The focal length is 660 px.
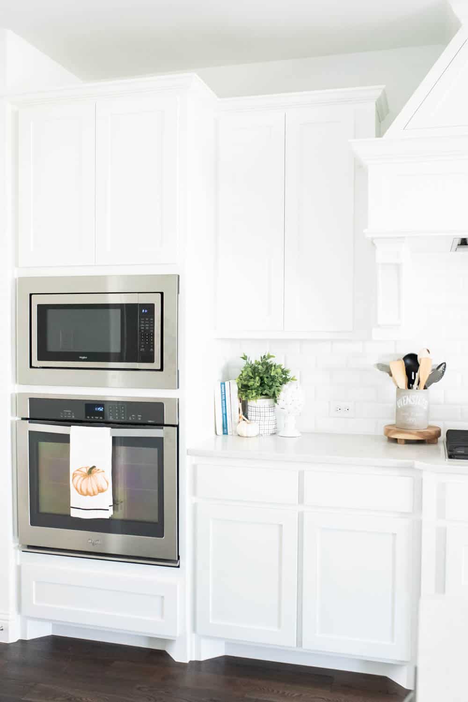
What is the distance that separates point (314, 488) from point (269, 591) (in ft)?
1.56

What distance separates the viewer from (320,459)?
2.64 meters

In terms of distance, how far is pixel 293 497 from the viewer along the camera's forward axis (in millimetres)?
2678

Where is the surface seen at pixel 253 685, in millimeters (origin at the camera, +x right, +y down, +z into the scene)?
(80, 1341, 2658)

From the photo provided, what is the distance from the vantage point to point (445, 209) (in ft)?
8.55

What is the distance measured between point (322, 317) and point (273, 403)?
486 millimetres

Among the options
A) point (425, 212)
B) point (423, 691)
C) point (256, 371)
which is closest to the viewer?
point (423, 691)

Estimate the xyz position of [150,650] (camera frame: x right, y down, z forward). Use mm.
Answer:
(-367, 1319, 2920)

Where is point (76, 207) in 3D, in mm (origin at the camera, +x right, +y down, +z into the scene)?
(-685, -625, 2885)

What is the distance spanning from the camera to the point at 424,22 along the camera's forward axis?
2877 mm

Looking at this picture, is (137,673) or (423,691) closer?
(423,691)

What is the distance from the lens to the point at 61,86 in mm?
2869

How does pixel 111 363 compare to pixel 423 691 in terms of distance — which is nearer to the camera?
pixel 423 691

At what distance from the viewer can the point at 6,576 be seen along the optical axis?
2.98 meters

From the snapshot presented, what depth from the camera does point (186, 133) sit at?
108 inches

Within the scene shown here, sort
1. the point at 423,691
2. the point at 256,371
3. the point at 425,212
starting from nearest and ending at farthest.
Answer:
the point at 423,691
the point at 425,212
the point at 256,371

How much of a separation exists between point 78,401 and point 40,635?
1.12 metres

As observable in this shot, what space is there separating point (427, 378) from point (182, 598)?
4.71ft

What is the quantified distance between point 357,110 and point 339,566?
76.9 inches

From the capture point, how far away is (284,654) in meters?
2.81

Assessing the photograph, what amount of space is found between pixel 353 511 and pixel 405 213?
3.94ft

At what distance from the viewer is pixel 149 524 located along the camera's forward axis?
9.25ft
